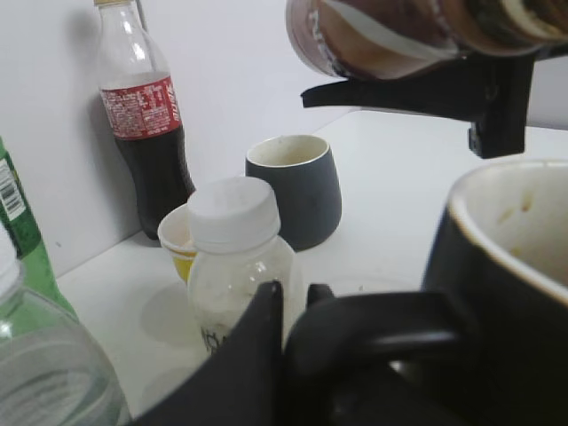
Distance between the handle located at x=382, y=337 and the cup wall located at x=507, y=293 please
0.8 inches
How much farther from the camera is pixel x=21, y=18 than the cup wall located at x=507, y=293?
11.2 inches
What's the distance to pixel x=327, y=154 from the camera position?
15.3 inches
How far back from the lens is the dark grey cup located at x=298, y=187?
14.6 inches
